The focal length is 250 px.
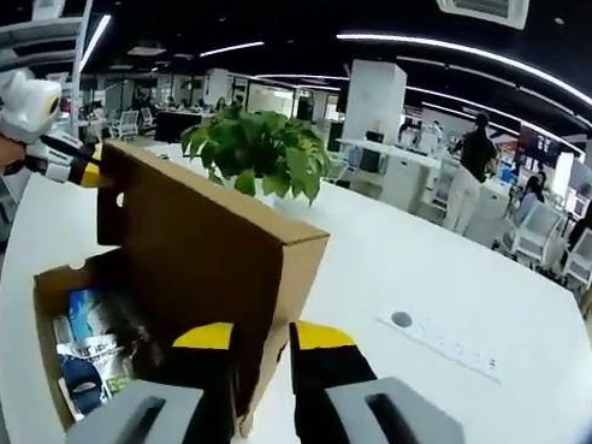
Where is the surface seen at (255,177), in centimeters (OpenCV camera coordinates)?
(-9.0, -10.1, 56.1)

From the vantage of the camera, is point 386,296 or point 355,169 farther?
point 355,169

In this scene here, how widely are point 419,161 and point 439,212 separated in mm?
624

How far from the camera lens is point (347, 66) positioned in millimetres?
5088

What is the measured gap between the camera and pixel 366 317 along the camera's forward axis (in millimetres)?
403

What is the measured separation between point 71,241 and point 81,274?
261mm

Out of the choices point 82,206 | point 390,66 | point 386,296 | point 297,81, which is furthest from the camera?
point 297,81

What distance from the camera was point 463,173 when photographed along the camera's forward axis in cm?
210.5

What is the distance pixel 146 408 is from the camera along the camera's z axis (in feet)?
0.147

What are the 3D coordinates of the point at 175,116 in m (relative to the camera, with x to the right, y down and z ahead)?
(-1.417, -1.270, 2.590)

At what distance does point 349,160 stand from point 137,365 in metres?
4.653

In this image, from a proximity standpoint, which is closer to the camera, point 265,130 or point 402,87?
point 265,130

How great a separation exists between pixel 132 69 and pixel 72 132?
513.9 cm

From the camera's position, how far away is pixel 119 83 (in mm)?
4493

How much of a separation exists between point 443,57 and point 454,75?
886mm

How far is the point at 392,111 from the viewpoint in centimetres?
485.2

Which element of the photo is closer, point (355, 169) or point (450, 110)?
point (355, 169)

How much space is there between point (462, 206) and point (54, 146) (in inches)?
111.08

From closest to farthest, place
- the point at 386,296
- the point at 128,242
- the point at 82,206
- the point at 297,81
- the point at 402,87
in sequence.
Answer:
1. the point at 128,242
2. the point at 386,296
3. the point at 82,206
4. the point at 402,87
5. the point at 297,81

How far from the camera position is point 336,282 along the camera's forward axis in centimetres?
48.4

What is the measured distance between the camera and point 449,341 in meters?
0.353

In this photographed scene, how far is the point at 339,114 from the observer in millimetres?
5539

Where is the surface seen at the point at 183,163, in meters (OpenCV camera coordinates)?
(-0.530, -0.281, 1.098)
